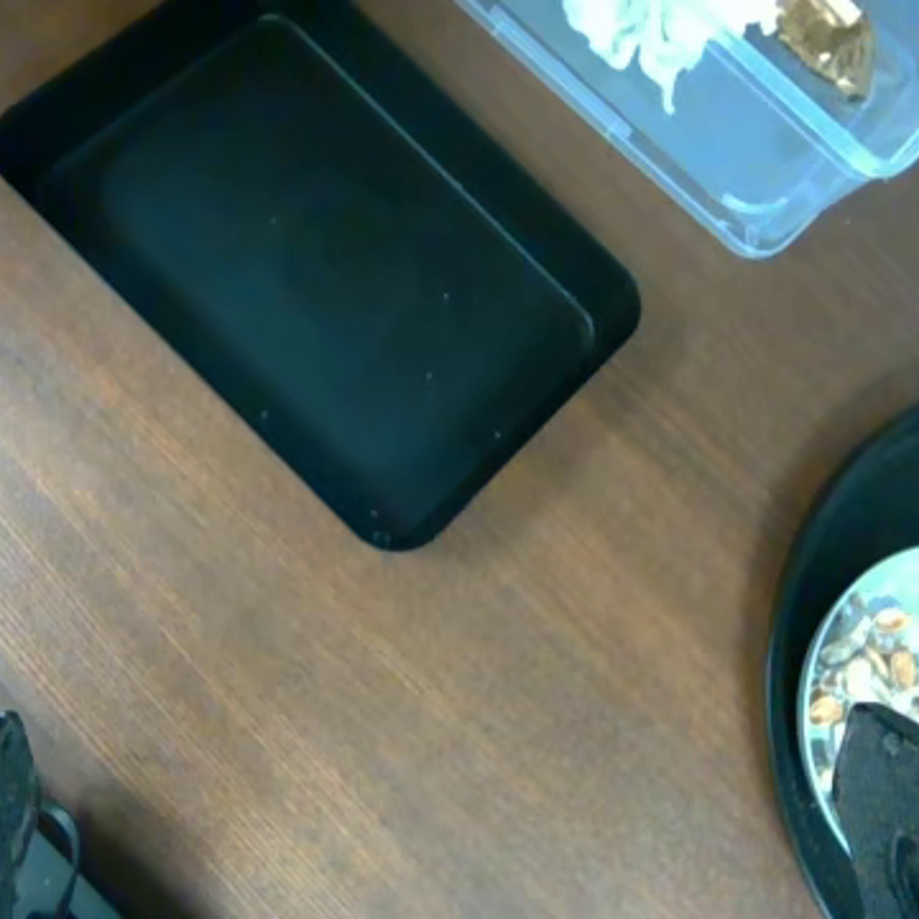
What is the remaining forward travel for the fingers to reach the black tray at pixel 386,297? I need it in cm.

34.4cm

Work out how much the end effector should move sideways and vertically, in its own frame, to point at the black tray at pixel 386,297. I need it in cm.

2.9cm left and 3.9cm down

